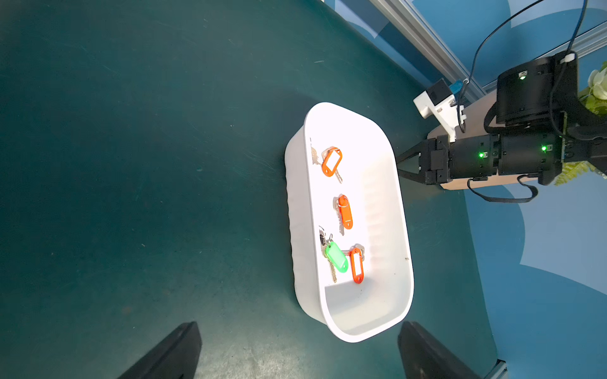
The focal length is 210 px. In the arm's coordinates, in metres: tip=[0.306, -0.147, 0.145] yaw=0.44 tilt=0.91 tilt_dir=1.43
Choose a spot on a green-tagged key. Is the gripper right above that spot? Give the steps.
Green-tagged key: pixel (334, 253)
Going straight down, the gripper lands at: (219, 286)
Gap right in the image ≈ 0.142 m
Gap up in the image ≈ 0.030 m
Image right, in the arm's axes = (cos(yaw), sin(yaw)) = (cos(0.44), sin(0.44)) = (0.905, 0.426)
Image up, in the arm's axes = (-sin(yaw), cos(yaw)) = (-0.426, 0.905)
Move = gap right × image right + gap up × image up = 0.142 × (0.905, 0.426) + 0.030 × (-0.426, 0.905) = (0.116, 0.088) m
Goal = tip + move = (0.306, -0.147) + (0.116, 0.088) = (0.422, -0.059) m
Distance to move = √(0.116² + 0.088²) = 0.146 m
Lined up (within 0.02 m)? 0.146 ≥ 0.02, so no
